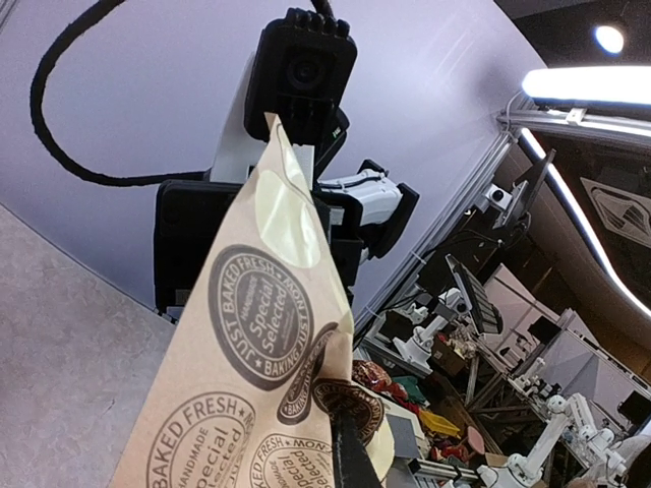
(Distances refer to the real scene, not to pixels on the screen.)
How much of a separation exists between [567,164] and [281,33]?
402.4cm

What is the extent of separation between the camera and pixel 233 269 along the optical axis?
8.0 cm

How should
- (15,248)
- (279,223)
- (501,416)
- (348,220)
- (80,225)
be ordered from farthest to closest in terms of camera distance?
1. (501,416)
2. (80,225)
3. (15,248)
4. (348,220)
5. (279,223)

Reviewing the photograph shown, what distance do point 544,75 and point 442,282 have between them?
0.486 metres

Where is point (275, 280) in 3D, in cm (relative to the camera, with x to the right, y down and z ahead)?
(-1.2, 0.8, 8.6)

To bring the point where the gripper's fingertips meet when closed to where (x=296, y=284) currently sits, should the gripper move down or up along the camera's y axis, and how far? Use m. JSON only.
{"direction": "up", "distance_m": 0.041}

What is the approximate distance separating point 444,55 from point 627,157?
314.3 centimetres

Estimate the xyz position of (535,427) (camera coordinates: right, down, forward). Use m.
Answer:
(2.012, 1.759, 2.746)

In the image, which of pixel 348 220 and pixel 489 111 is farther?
pixel 489 111

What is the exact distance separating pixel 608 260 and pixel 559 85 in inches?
179.85

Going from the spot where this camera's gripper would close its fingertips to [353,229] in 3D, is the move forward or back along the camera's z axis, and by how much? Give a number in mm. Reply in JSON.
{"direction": "forward", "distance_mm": 89}

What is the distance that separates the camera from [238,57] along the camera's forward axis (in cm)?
56.1

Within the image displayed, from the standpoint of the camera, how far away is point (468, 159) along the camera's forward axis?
712mm

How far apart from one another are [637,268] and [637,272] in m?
0.093

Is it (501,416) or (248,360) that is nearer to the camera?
(248,360)

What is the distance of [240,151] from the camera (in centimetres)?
15.4

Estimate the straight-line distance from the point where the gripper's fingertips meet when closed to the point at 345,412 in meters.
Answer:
0.010

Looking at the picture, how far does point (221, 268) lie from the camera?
0.078m

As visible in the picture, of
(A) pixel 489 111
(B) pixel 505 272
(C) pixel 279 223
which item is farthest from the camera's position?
(B) pixel 505 272

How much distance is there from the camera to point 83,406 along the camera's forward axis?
332mm

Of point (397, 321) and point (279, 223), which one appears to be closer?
point (279, 223)

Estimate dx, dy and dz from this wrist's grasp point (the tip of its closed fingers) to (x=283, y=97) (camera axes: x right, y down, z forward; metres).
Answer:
(-0.017, -0.106, 0.032)

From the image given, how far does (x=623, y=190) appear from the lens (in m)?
2.400

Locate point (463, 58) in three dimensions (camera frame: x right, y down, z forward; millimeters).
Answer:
(282, -384, 638)

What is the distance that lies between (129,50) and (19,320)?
0.481 m

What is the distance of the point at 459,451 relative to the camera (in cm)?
219.4

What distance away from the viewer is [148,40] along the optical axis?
0.513m
